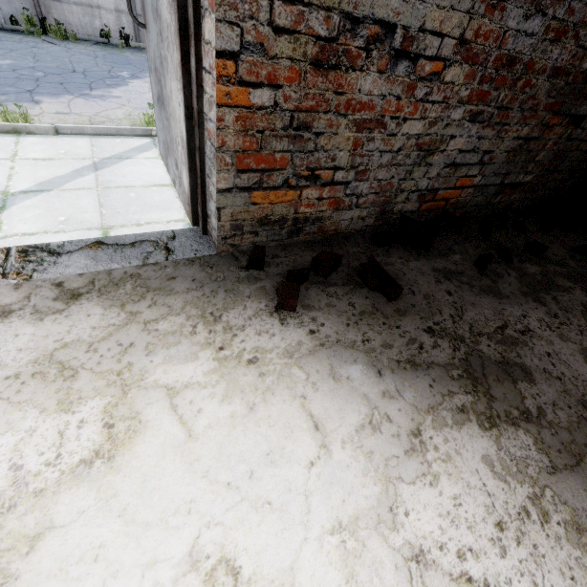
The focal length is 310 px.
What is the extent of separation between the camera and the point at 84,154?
499 centimetres

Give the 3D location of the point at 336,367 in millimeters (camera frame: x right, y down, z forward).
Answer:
(202, 343, 1409)

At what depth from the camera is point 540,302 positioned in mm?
2061

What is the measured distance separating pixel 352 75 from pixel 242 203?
824mm

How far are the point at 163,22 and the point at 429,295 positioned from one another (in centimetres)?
207

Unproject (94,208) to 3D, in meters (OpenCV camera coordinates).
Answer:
(-2.56, -1.09, 3.98)

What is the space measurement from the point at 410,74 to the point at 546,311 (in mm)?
1701

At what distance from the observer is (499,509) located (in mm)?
1088

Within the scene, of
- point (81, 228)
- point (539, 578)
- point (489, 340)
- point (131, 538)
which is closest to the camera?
point (131, 538)

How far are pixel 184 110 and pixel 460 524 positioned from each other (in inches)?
83.0

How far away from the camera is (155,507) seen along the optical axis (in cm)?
94

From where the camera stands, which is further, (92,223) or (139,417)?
(92,223)

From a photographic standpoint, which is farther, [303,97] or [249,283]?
[249,283]

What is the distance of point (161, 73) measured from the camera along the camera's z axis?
6.20ft

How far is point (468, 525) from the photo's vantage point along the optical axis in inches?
40.7

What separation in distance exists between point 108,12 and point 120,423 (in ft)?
51.0

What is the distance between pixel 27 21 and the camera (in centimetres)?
1015

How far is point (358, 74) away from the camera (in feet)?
4.90

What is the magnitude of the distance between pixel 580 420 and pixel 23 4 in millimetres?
16659

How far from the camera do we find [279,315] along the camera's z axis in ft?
5.18

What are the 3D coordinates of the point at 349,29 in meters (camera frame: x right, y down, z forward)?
(0.25, -1.16, 1.34)

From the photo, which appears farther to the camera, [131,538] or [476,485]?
[476,485]

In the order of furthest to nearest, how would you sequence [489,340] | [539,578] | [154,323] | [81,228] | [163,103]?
[81,228]
[163,103]
[489,340]
[154,323]
[539,578]
